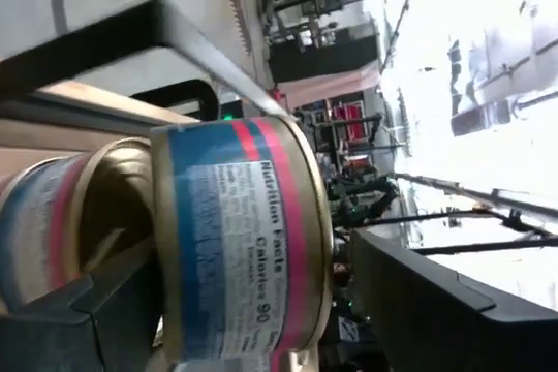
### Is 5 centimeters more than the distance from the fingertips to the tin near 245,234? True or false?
true

